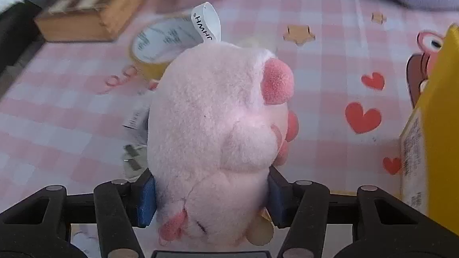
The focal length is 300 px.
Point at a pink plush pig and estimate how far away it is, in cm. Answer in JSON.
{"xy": [221, 120], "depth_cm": 10.9}
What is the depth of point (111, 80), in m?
0.335
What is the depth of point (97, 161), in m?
0.264
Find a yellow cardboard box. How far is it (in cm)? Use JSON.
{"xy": [452, 185], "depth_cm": 10.8}
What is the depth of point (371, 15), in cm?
32.1
